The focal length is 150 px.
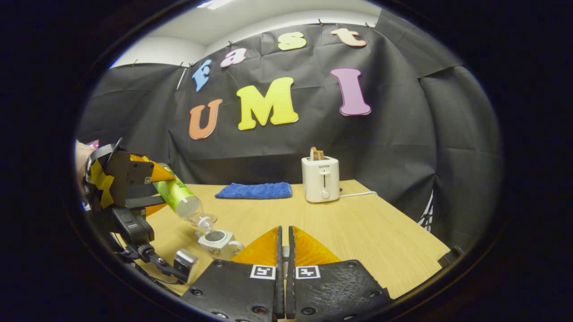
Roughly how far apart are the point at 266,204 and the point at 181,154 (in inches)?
35.39

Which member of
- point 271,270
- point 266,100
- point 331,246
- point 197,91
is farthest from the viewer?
point 197,91

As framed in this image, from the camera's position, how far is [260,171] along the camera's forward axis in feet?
2.54

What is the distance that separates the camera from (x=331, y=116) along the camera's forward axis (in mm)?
625

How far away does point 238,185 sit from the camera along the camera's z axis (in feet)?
2.38

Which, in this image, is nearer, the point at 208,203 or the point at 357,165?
the point at 208,203

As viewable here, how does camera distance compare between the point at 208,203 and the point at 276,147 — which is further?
the point at 276,147

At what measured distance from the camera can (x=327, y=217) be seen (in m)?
0.38

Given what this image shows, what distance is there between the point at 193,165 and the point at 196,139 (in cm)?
21.6

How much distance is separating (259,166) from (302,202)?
1.206 ft

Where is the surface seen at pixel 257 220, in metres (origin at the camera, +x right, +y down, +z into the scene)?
(-0.093, 0.190, 0.390)

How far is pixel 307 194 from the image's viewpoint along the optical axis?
19.94 inches

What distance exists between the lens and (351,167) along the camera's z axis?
0.68m

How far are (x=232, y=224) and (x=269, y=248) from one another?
329 millimetres

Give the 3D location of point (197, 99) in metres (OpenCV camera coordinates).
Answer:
(-0.737, -0.610, 0.864)

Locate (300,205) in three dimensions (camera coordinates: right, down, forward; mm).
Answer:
(45, 164, 486)

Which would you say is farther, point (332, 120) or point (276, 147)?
point (276, 147)

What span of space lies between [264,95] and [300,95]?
0.707ft

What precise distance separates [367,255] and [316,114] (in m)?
0.67

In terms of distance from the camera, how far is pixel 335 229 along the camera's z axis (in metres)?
0.30

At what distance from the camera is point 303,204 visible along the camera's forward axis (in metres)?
0.49

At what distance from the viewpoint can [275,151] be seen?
0.74 m

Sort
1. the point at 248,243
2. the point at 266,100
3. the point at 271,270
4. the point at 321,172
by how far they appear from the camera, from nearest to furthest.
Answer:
the point at 271,270, the point at 248,243, the point at 321,172, the point at 266,100
